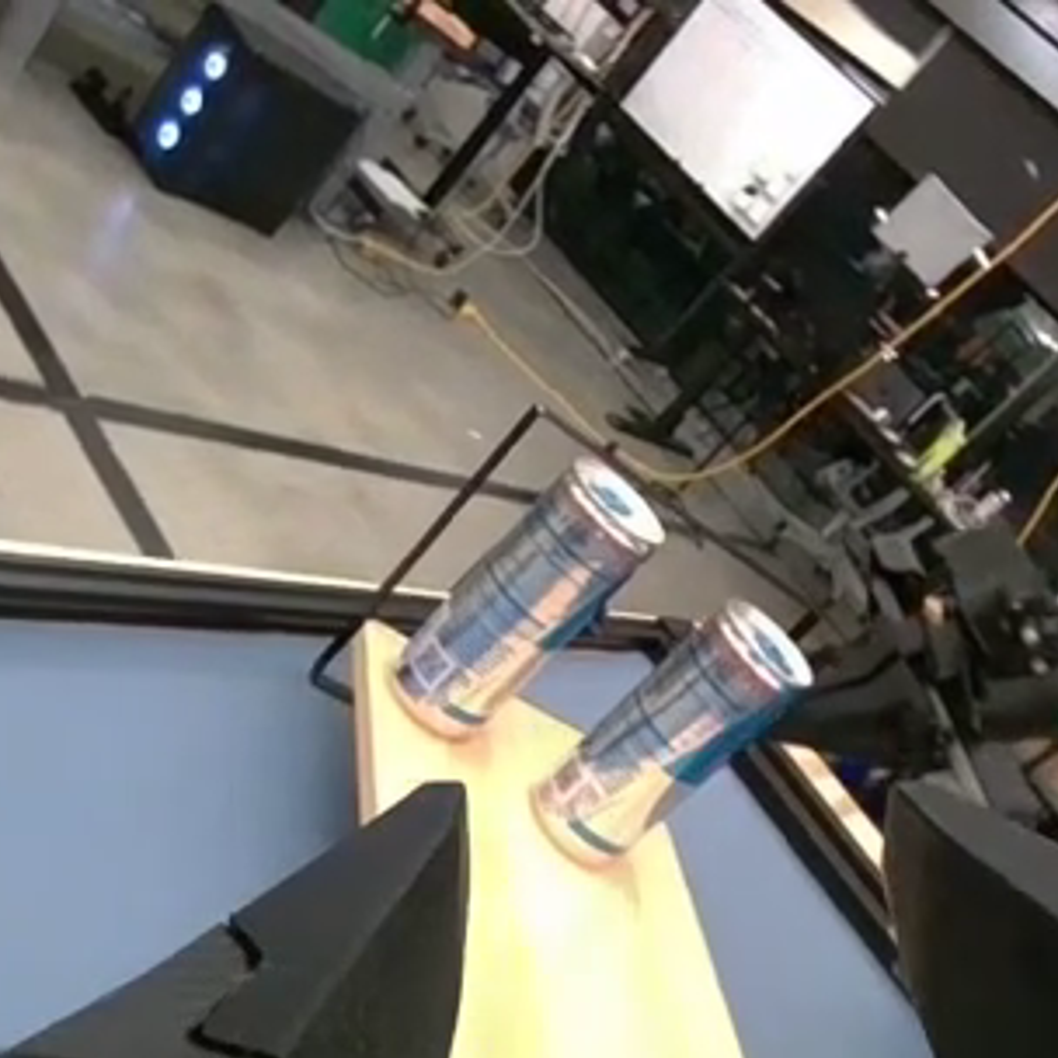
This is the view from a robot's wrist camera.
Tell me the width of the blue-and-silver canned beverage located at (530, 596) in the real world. 1.9 in
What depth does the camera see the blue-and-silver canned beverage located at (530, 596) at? 18.4 in
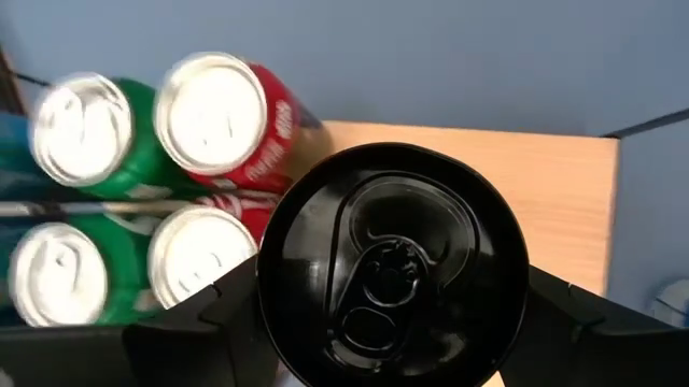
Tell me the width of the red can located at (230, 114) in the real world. 2.6 in
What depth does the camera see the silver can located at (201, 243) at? 6.7 in
